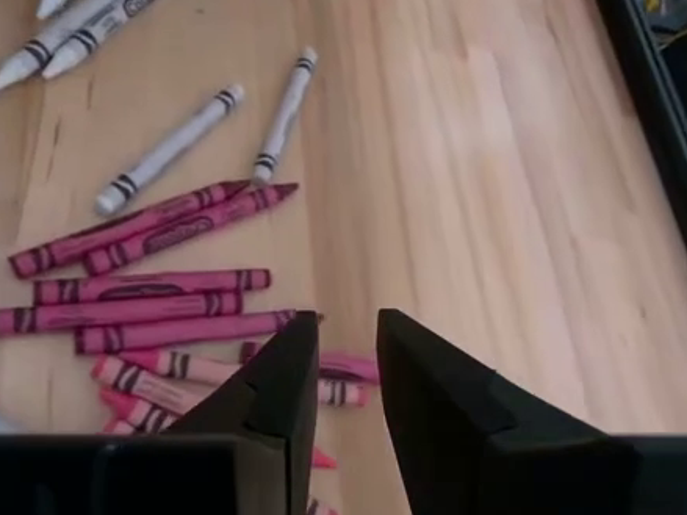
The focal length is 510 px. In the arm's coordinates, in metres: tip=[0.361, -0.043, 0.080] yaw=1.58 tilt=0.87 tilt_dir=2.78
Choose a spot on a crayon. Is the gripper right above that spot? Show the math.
Crayon: pixel (108, 259)
Where the gripper would land: (238, 387)
Gap right in the image ≈ -0.051 m
Gap up in the image ≈ 0.037 m
Image right, in the arm's axes = (cos(yaw), sin(yaw)) = (cos(1.58), sin(1.58)) = (-0.009, 1.000)
Image up, in the arm's axes = (-sin(yaw), cos(yaw)) = (-1.000, -0.009)
Move = gap right * image right + gap up * image up = -0.051 * (-0.009, 1.000) + 0.037 * (-1.000, -0.009) = (-0.037, -0.051) m
Goal = tip + move = (0.361, -0.043) + (-0.037, -0.051) = (0.324, -0.094) m
Length of the move = sqrt((-0.037)^2 + (-0.051)^2) = 0.063 m
Lined up (within 0.02 m)? 0.063 >= 0.02, so no
